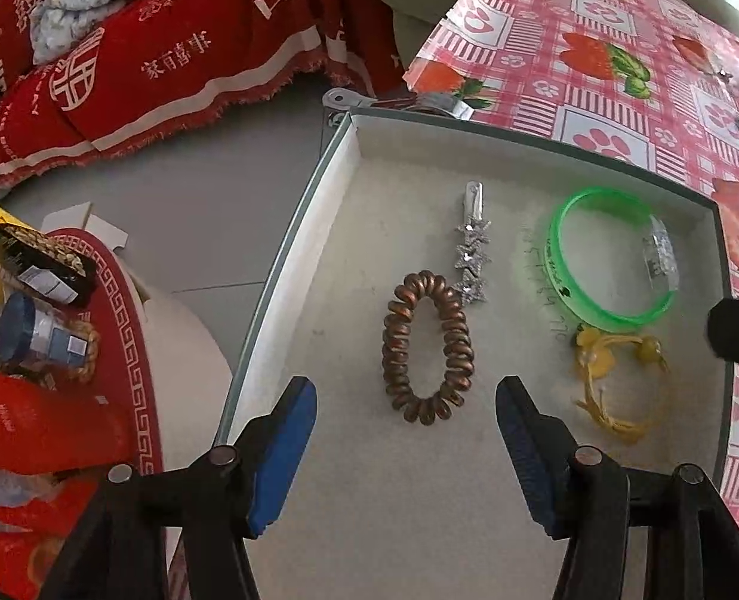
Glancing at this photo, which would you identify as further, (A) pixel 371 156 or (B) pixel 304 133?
(B) pixel 304 133

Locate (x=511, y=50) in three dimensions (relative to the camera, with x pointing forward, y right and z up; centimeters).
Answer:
(22.5, 10.7, 19.7)

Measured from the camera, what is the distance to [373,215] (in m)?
0.183

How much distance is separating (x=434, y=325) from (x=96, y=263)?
1.855 feet

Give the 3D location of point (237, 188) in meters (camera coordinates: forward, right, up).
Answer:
(0.887, -0.349, 0.286)

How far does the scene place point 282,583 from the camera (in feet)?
0.432

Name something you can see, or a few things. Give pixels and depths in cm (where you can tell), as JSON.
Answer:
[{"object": "yellow cord bracelet", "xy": [617, 385]}, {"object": "red-covered sofa", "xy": [163, 36], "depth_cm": 63.2}, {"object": "green bangle", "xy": [611, 263]}, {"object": "shallow grey box", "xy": [319, 215], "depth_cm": 16.8}, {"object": "silver star clip", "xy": [472, 254], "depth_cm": 16.3}, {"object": "copper coil hair tie", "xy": [427, 346]}]

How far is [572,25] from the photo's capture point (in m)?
0.231

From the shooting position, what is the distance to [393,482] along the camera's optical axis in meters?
0.140

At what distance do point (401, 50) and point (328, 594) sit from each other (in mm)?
768

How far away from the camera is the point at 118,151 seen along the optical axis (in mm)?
931

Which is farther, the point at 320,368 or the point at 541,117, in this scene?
the point at 541,117

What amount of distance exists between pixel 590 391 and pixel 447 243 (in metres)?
0.096

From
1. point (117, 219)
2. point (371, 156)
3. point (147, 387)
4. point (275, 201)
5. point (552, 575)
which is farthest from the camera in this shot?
point (117, 219)

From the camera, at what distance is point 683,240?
14.7 centimetres

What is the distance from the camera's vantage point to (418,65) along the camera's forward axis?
0.709 feet

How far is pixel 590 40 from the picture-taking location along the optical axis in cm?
22.1

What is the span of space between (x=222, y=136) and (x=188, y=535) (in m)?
1.117
